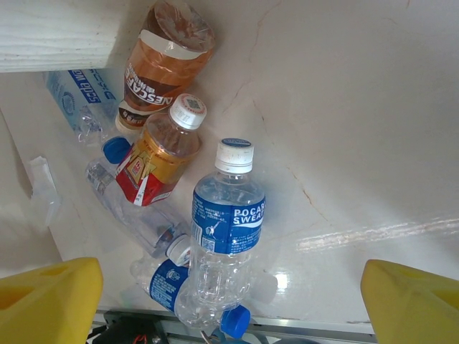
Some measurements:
**Robot, how far forward along the gripper's axis is the blue cap at (234, 319) from your fingertips?**
Approx. 113 mm.

**Robot, how far forward along the gripper's axis is the blue-labelled bottle at (228, 200) from your fingertips?**
Approx. 119 mm.

**What translation, sideways and vertical only, points the jaws at the blue cap at (234, 319)?**
4 mm to the right and 182 mm down, then it's aligned.

